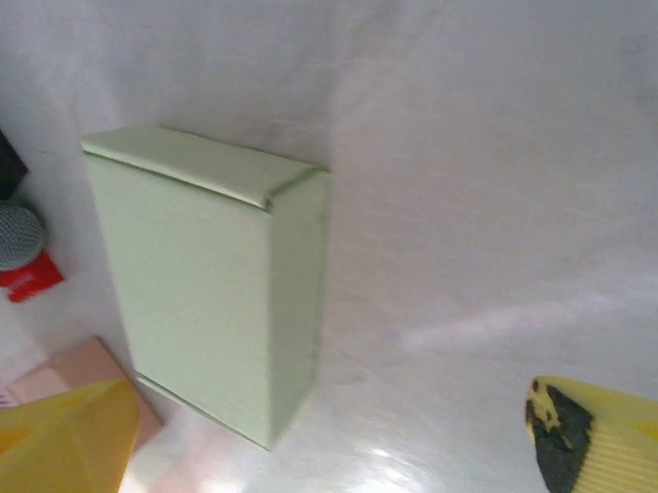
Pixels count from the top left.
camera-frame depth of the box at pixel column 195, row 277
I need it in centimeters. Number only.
18.3
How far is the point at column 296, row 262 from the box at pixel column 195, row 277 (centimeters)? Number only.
4.7
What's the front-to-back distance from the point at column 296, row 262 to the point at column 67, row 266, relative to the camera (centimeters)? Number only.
15.1
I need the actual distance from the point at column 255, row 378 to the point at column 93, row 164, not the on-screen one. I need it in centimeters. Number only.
12.5
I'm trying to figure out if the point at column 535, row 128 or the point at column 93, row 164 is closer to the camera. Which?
point at column 535, row 128
